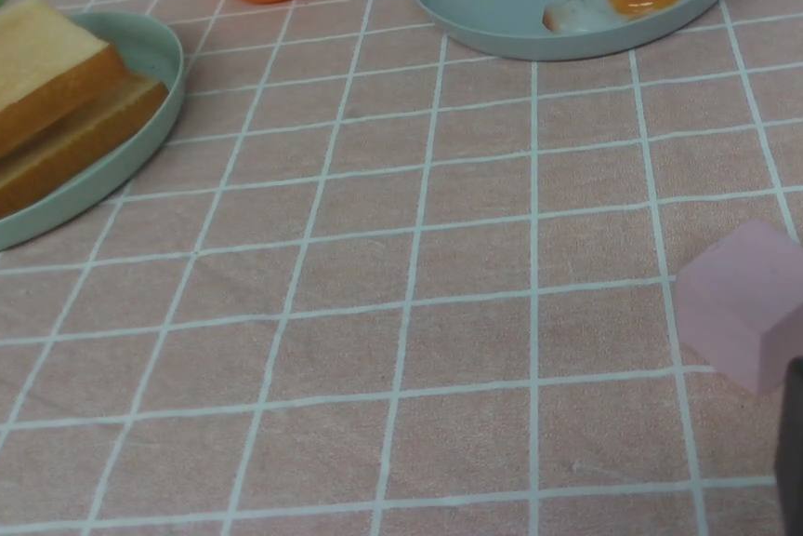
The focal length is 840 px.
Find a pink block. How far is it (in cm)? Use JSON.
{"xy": [754, 313], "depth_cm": 24.5}
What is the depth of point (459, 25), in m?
0.421
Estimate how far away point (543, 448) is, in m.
0.264
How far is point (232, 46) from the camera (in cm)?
47.6
